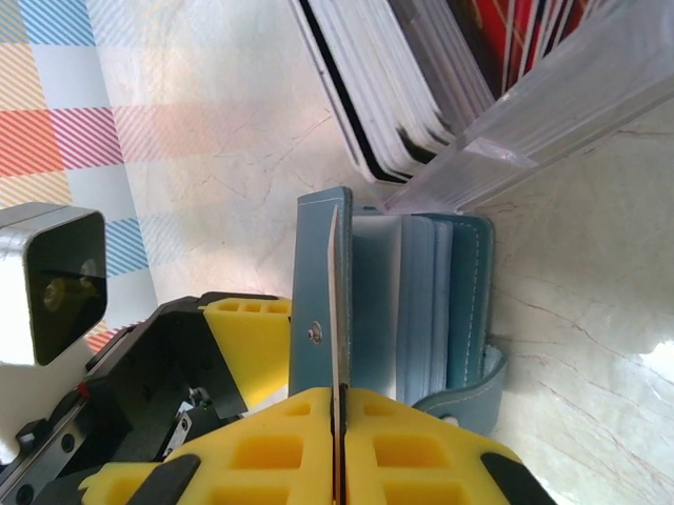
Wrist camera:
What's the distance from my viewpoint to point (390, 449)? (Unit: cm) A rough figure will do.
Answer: 7
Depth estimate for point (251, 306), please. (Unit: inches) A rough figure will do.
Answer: 8
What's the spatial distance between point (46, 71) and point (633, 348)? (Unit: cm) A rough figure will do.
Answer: 75
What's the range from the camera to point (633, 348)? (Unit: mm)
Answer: 101
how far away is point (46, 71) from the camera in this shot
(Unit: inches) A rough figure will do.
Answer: 23
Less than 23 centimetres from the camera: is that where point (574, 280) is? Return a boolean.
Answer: True
